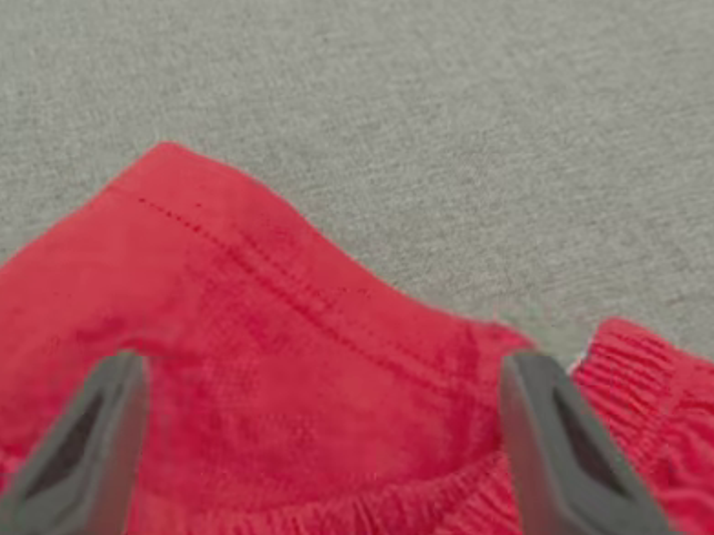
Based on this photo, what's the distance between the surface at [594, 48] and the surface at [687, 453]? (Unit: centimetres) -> approx 15.7 centimetres
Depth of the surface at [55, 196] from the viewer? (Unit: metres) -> The surface at [55, 196] sits about 0.219 metres away.
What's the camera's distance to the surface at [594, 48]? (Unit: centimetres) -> Somewhere near 27.7 centimetres.
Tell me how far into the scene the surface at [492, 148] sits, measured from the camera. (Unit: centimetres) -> Maybe 24.2 centimetres.
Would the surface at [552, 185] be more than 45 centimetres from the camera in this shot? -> No.
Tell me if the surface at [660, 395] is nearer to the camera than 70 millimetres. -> No.
